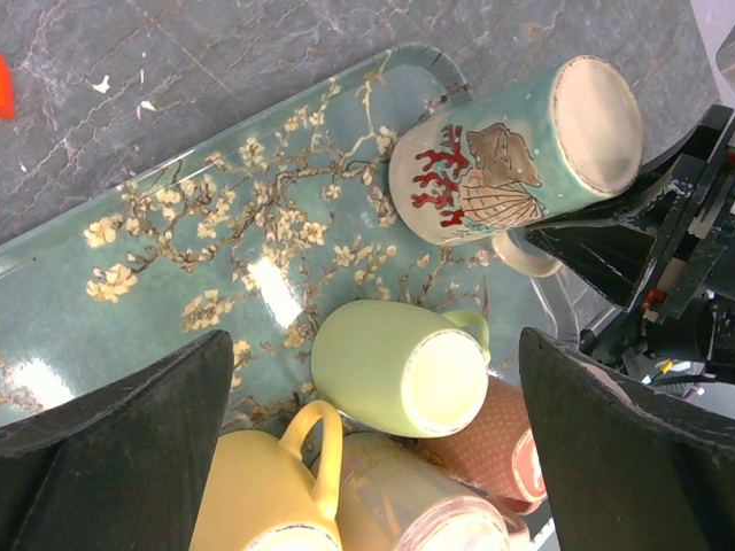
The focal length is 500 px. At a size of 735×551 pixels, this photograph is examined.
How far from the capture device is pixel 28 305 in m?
0.268

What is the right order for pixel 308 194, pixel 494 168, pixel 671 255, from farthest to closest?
pixel 308 194 → pixel 494 168 → pixel 671 255

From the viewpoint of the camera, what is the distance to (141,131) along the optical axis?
298mm

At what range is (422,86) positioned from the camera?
381mm

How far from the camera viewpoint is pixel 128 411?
0.289 ft

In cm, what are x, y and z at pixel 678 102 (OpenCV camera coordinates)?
(34.6, -19.2, 53.8)

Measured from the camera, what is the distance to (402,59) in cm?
36.8

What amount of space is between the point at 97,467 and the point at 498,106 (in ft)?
0.839

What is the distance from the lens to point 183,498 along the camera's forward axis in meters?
0.112

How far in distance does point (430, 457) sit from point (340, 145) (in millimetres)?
226

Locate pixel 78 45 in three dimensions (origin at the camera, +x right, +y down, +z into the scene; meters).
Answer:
(-0.164, -0.131, 0.283)

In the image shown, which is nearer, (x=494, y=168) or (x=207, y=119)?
(x=494, y=168)

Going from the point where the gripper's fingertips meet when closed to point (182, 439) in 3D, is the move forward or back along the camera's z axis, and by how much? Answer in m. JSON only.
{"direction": "back", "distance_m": 0.038}

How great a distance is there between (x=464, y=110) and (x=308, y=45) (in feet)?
0.411

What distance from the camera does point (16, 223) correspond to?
27.1 centimetres

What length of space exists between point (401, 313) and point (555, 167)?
117 mm

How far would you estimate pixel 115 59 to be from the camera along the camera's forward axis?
11.48 inches

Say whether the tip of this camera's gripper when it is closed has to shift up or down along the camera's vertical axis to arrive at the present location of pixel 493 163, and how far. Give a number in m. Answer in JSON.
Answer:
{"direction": "up", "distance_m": 0.081}

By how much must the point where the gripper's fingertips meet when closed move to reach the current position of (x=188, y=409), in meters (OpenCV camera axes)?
(-0.043, 0.012, -0.034)

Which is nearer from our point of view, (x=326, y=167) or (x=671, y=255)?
(x=671, y=255)

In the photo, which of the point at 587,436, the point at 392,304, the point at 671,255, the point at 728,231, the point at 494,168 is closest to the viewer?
the point at 587,436

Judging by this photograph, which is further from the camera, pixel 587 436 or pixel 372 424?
pixel 372 424

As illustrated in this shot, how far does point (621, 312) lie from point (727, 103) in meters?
0.316

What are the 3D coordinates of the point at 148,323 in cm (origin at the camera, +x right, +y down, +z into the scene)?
(-12.8, 2.8, 29.4)

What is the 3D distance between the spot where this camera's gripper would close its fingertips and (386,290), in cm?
21.6

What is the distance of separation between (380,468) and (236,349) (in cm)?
11.6

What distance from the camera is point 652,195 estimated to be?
23.0 centimetres
